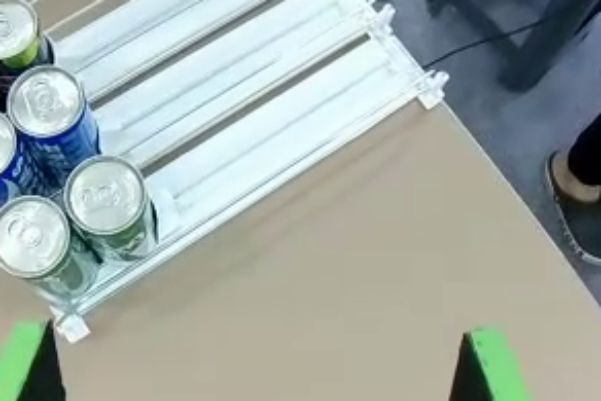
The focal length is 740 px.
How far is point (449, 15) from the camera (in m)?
1.700
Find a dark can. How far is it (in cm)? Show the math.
Pixel: (50, 110)
Endpoints: (27, 140), (87, 104)
Apparent size = sqrt((87 - 27)^2 + (140 - 104)^2) = 70 px
Physical size ≈ 4.6 cm
Depth = focal length * physical size / apparent size = 740 * 4.6 / 70 = 48.6 cm
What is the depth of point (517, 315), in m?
0.584
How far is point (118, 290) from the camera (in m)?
0.577
